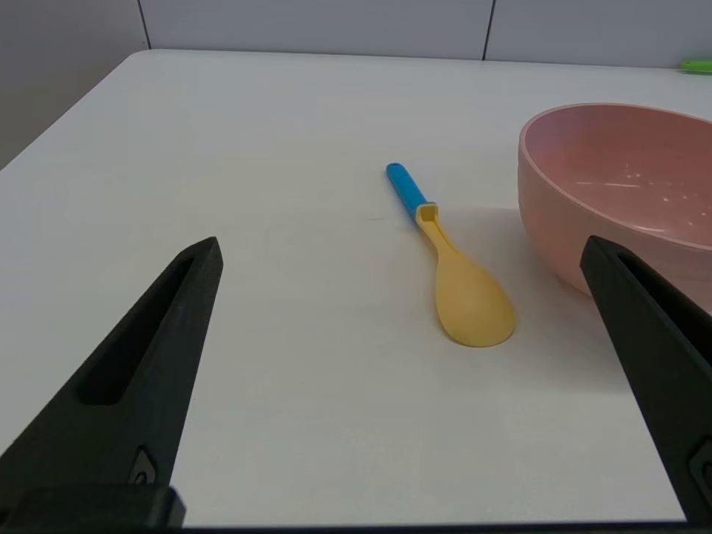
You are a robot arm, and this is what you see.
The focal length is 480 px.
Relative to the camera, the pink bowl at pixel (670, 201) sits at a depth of two hundred ninety-six millimetres.
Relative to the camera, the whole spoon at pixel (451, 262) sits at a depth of two hundred seventy-eight millimetres.
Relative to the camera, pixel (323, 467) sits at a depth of one hundred ninety-one millimetres.
